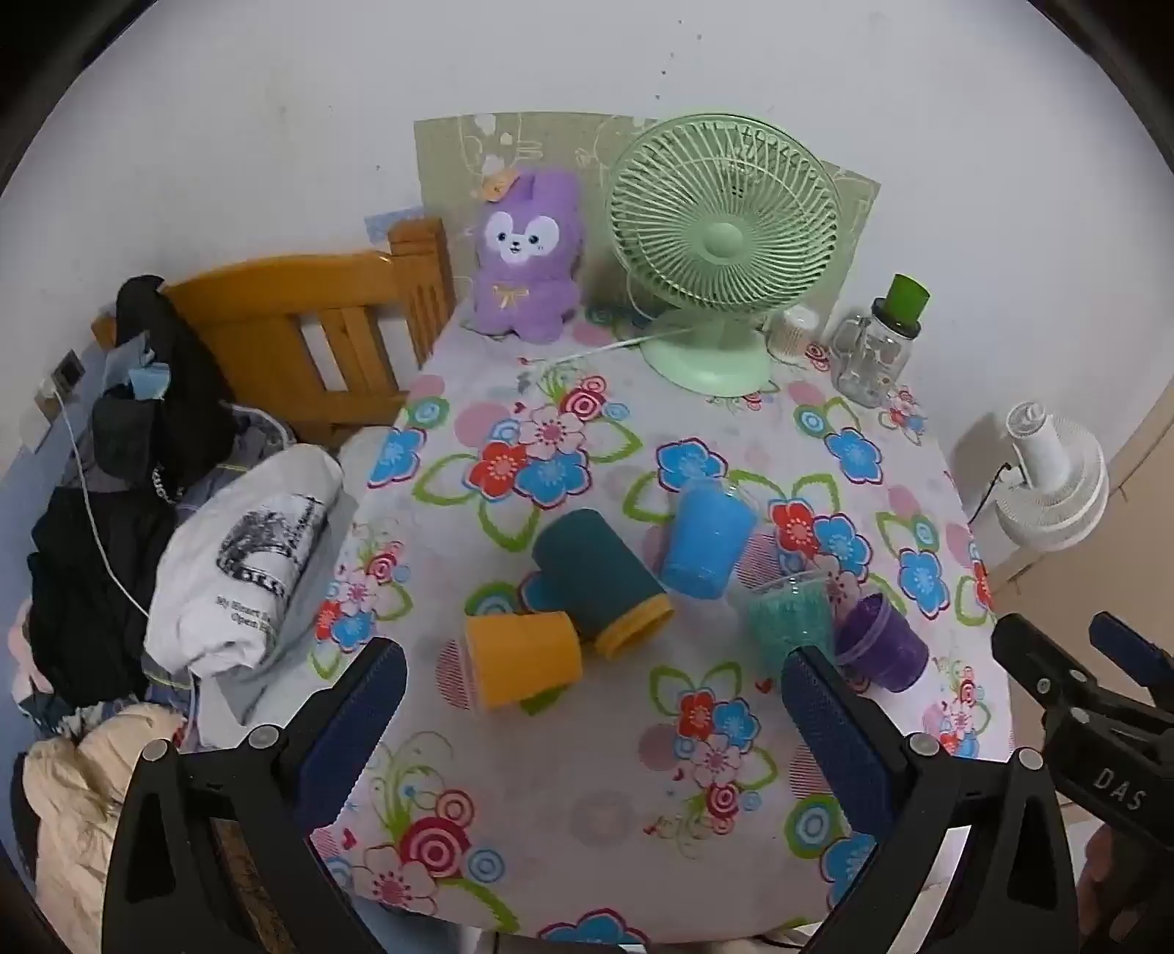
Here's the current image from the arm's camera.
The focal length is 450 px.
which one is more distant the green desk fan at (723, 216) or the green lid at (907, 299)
The green lid
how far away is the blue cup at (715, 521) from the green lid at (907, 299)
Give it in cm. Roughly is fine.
Around 39 centimetres
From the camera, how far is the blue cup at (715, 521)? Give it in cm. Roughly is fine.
Around 34 centimetres
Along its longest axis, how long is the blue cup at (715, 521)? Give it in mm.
Around 91 millimetres
